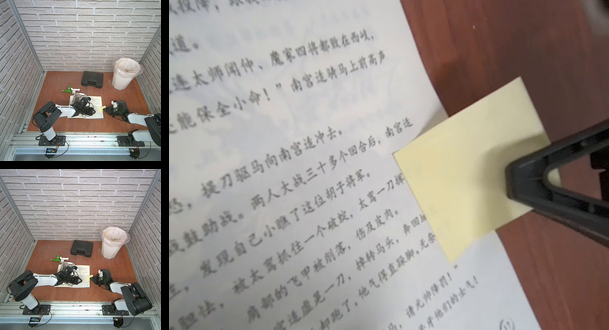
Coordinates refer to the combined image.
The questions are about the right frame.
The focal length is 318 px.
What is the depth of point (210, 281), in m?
0.089
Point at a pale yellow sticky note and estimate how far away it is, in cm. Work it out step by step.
Location: (471, 165)
Edge pixels: (453, 115), (513, 220)
Span in the image = √((513 - 453)² + (220 - 115)²) = 121 px
Real span ≈ 5.8 cm
Depth = focal length · real span / span in the image = 318 · 5.8 / 121 = 15.2 cm
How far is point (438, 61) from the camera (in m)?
0.151
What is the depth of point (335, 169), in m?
0.115
